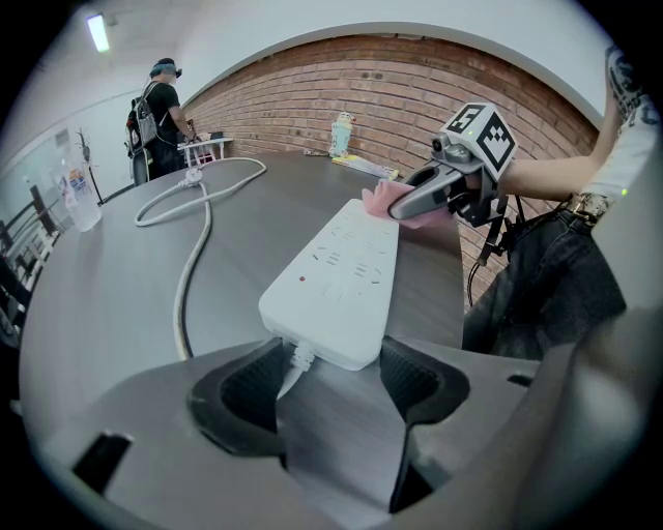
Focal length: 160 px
Query: Where in the image can you see the strip?
Result: x=337, y=274
